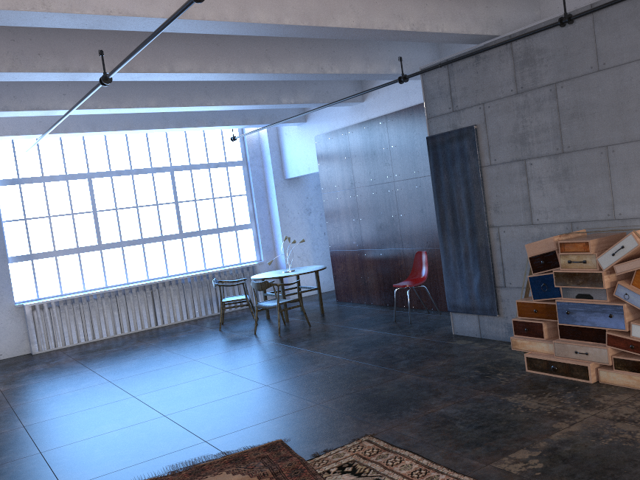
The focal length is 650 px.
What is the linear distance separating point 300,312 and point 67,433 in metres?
5.69

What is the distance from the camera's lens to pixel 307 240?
45.6 feet

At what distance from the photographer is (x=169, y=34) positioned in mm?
7212

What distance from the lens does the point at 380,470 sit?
171 inches

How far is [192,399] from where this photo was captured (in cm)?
695

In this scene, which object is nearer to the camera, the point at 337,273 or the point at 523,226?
the point at 523,226

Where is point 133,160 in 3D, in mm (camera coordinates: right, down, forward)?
(-3508, -1506, 12656)

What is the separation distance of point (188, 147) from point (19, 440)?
7.73 m

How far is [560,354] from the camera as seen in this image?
5777mm

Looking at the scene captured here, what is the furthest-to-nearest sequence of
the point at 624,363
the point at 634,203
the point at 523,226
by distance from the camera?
the point at 523,226 → the point at 634,203 → the point at 624,363

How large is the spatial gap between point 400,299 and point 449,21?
5.11 meters

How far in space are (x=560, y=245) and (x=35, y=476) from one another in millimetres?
4715

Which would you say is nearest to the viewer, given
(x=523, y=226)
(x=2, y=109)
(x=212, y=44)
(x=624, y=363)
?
(x=624, y=363)

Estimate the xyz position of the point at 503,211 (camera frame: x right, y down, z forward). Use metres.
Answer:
(2.05, -0.31, 7.15)

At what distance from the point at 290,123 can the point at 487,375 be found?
7.51 meters

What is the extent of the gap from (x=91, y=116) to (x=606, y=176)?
7.94 metres

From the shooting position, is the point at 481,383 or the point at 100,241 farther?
the point at 100,241

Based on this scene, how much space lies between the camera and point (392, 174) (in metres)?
10.4

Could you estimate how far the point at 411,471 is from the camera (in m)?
4.24

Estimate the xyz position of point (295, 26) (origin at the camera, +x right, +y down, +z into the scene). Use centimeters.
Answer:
(-22, -193, 594)

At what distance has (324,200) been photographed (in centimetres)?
1237

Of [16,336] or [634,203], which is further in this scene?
[16,336]

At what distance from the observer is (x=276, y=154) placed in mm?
13598
